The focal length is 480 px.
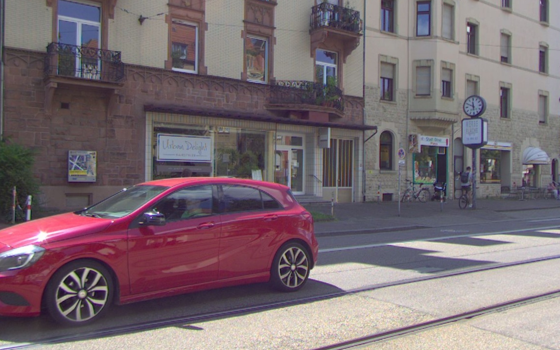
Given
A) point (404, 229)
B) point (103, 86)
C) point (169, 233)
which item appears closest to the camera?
point (169, 233)

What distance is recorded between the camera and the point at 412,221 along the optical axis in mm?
16222

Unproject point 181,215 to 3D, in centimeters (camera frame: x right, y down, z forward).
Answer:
(-111, 44, 534)

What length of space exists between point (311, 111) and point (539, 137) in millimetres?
22411

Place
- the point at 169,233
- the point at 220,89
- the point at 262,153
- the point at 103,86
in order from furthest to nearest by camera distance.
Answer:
the point at 262,153
the point at 220,89
the point at 103,86
the point at 169,233

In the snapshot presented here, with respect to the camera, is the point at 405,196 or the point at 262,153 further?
the point at 405,196

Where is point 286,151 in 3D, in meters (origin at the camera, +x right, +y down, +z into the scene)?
(0.25, -1.07, 22.49)

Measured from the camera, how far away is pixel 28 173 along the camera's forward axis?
15.2 meters

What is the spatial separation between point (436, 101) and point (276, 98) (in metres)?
10.1

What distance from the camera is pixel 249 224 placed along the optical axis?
579 centimetres

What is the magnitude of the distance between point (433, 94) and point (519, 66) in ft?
37.8

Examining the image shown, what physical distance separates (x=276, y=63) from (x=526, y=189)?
22373 millimetres

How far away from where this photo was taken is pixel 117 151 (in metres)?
17.0

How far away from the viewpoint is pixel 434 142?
28234 mm

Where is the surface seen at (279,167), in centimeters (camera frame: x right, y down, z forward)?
(-6, -40, 2488)

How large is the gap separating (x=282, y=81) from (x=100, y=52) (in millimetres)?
8027

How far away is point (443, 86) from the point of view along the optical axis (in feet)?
90.6

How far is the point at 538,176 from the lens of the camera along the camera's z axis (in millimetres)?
35675

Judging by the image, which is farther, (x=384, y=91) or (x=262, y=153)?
(x=384, y=91)

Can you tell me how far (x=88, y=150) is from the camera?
16.1m

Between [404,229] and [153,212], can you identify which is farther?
[404,229]

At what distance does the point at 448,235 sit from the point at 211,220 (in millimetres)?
8539

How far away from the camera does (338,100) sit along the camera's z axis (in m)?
22.9
